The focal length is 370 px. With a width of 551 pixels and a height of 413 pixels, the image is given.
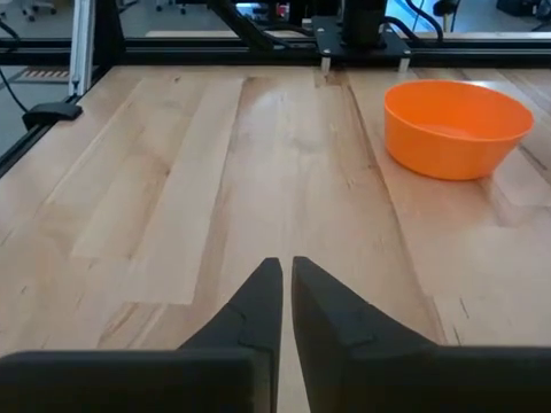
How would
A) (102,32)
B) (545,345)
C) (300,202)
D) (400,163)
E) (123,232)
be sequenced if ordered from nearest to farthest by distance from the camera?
(545,345), (123,232), (300,202), (400,163), (102,32)

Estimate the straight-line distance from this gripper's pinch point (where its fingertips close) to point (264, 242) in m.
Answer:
0.15

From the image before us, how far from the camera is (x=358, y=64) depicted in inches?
20.47

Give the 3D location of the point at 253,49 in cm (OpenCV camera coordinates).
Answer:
(-3.2, -21.6, 51.7)

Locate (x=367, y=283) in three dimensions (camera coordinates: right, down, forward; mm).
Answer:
(56, 47, 231)

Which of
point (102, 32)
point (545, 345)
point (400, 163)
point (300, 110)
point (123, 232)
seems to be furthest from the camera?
point (102, 32)

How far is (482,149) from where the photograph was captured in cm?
29.1

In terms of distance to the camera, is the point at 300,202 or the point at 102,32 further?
the point at 102,32

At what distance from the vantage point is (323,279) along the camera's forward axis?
0.09 meters

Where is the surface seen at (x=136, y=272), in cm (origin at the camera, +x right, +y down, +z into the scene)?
(-8.9, 4.2, 23.2)

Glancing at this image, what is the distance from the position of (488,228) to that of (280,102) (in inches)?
10.03

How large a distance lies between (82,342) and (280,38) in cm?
48.2

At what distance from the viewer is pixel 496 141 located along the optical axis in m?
0.29

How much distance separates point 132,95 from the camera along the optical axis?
1.470 ft

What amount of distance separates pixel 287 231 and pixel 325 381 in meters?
0.19

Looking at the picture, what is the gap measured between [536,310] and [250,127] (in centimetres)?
27.8

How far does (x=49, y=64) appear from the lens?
528 mm

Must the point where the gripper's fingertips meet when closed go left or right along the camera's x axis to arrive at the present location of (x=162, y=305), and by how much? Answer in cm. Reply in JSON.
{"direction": "left", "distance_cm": 7.0}

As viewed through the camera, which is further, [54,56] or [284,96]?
[54,56]

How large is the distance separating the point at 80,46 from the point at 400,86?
383mm

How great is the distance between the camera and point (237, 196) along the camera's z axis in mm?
296

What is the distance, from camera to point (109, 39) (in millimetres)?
505

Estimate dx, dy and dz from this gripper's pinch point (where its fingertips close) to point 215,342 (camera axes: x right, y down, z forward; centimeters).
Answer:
(-1.3, 0.2, -5.0)

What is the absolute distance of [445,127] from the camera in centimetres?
38.0

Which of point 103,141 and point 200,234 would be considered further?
point 103,141

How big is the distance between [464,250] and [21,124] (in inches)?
17.87

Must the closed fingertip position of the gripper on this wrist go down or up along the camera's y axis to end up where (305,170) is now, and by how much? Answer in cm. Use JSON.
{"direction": "up", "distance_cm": 5.1}
